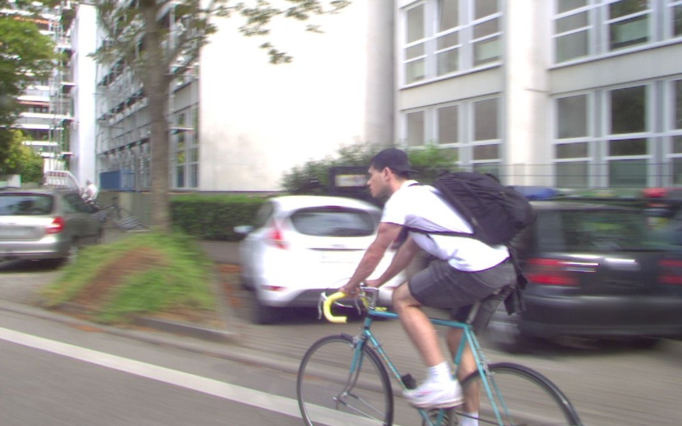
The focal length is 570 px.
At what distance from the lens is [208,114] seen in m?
19.3

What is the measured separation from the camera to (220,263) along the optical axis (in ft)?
39.7

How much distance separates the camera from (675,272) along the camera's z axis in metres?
5.16

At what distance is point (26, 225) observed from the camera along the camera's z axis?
10.2 meters

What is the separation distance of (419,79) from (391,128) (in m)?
2.55

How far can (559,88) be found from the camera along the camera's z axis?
17014 millimetres

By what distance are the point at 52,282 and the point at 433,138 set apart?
13.8 meters

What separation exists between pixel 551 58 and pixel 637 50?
2910mm

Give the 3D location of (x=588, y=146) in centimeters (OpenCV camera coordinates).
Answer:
(744, -194, 1688)

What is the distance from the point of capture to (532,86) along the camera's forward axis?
55.6 ft

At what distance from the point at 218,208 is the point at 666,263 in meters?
12.4

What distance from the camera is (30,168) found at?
47266 millimetres

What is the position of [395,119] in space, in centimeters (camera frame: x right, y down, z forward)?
(222, -367, 2304)

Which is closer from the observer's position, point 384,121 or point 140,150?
point 384,121

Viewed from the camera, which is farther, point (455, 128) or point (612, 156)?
point (455, 128)

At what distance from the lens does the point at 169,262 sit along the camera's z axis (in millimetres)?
7214

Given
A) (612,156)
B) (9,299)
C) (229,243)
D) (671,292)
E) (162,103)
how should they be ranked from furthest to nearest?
(612,156)
(229,243)
(162,103)
(9,299)
(671,292)

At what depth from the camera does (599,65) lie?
51.8ft

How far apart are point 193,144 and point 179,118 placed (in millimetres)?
2379

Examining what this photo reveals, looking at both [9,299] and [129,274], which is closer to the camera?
[129,274]

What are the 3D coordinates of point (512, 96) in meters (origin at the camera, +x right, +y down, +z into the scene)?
(5.09, -3.33, 16.60)

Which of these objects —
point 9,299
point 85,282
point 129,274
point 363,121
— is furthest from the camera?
point 363,121

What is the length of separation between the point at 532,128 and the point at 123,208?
14.4 m
